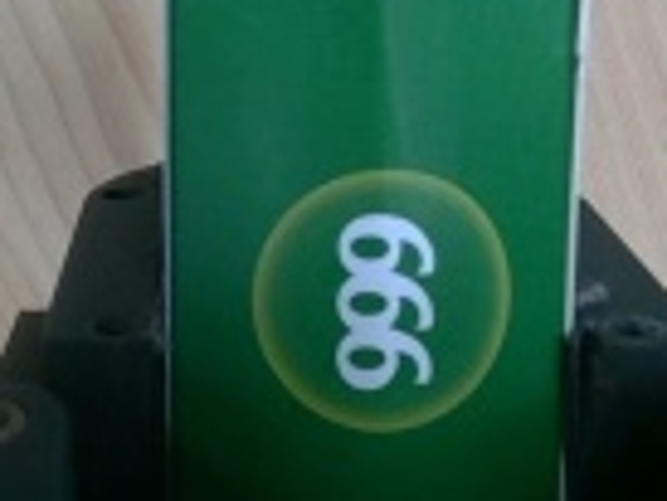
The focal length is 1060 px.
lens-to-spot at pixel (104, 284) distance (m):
0.088
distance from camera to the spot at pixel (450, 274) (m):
0.077
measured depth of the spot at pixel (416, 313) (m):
0.077
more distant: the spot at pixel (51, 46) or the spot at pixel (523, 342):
spot at pixel (51, 46)
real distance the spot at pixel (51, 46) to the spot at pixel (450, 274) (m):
0.219
